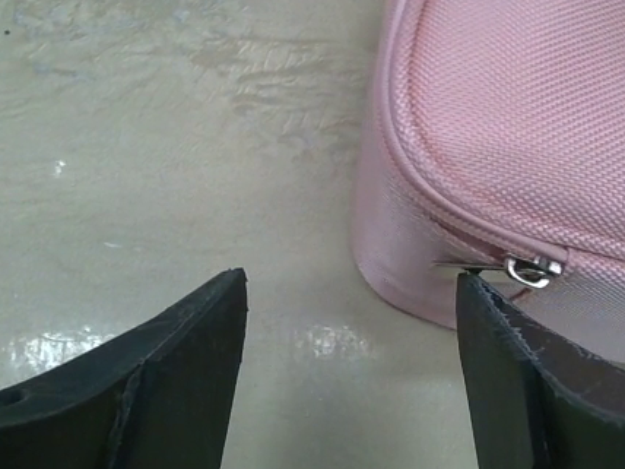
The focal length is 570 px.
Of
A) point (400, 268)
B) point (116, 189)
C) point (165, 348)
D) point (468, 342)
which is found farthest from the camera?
point (116, 189)

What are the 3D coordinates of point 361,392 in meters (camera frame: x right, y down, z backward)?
(0.017, 0.054, -0.201)

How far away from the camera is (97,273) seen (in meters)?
0.213

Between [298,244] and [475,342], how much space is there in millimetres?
108

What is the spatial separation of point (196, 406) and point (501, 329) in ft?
0.193

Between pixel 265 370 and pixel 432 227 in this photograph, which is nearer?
pixel 432 227

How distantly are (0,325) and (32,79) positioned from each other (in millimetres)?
98

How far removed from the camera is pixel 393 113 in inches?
5.07

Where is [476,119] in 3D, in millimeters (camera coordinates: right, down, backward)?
(38, -27, -127)

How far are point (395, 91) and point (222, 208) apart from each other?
10.9 centimetres

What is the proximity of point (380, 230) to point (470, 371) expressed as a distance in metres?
0.053

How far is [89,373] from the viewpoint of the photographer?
9.1 cm

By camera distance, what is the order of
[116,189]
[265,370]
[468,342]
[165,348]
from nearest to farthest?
[165,348]
[468,342]
[265,370]
[116,189]

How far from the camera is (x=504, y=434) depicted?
0.094 metres

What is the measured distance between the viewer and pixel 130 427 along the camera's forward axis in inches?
3.30

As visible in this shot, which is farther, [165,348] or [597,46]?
[597,46]

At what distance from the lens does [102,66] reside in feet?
0.792

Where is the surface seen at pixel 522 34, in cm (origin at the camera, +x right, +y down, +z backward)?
(5.3, -5.0, -13.5)

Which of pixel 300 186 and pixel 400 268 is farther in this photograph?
pixel 300 186

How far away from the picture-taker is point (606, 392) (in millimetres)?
73

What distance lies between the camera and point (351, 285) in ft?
0.699

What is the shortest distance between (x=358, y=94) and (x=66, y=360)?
0.148 metres

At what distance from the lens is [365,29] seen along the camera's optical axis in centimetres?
25.1
